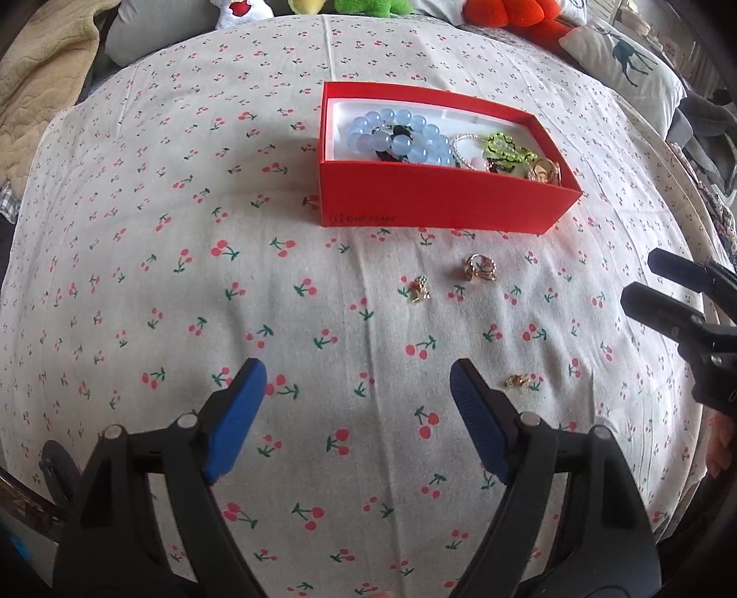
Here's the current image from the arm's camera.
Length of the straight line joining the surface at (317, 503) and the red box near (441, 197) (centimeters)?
It's about 17.6 cm.

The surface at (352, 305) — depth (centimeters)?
It's roughly 15.3 cm from the lens.

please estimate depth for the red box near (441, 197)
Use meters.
0.154 m.

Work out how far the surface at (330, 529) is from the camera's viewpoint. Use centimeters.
Depth: 9.9 cm.

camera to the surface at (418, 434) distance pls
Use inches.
Roughly 5.0 in from the viewpoint.

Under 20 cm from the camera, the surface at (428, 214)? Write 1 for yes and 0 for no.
1

